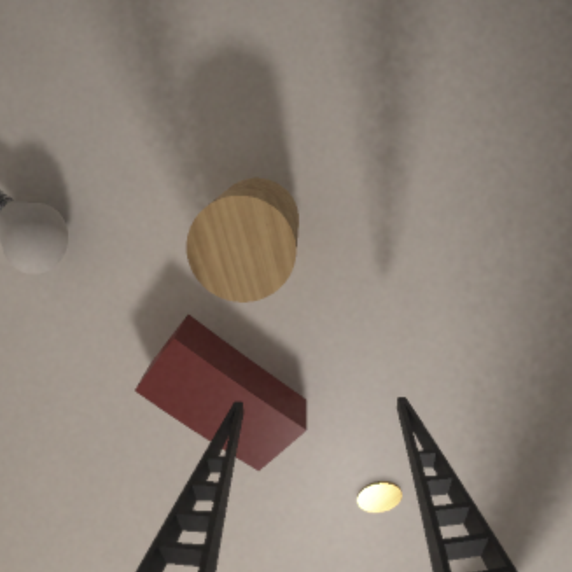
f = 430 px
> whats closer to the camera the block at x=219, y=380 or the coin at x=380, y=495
The block is closer to the camera.
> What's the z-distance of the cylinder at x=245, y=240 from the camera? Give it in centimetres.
It's 11.8cm away.
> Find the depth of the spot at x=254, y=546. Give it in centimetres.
About 22.6cm.
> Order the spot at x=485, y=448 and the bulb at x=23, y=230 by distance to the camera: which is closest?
It looks like the bulb at x=23, y=230 is nearer.
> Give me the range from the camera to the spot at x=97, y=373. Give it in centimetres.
The spot at x=97, y=373 sits about 18.5cm away.
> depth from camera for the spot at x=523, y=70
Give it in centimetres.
It's about 12.9cm away.
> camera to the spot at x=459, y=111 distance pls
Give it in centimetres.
The depth is 13.7cm.
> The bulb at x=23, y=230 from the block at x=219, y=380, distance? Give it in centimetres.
My estimate is 9.2cm.
